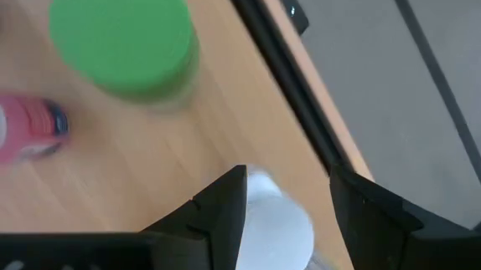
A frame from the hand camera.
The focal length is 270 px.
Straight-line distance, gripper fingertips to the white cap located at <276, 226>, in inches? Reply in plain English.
Measured at the fingertips, my distance to the white cap located at <276, 226> is 1.0 inches.
